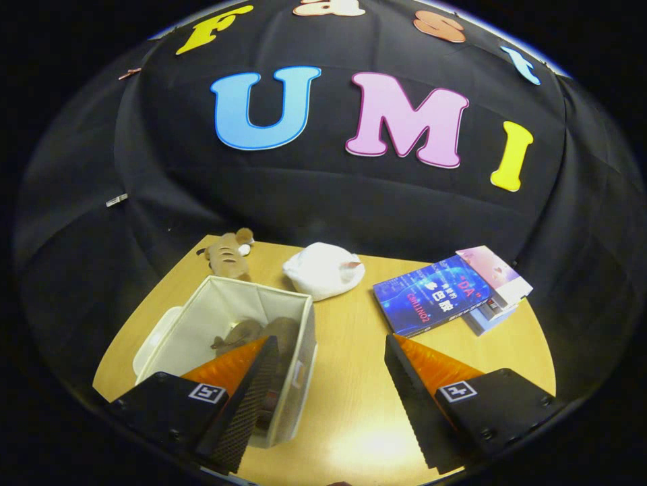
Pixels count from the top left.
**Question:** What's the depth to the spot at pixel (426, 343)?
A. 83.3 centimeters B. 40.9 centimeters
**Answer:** B.

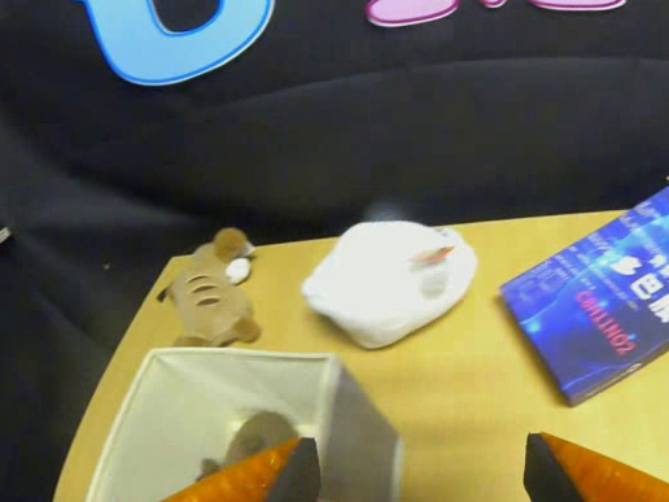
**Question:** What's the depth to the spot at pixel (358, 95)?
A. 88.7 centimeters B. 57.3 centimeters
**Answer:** B.

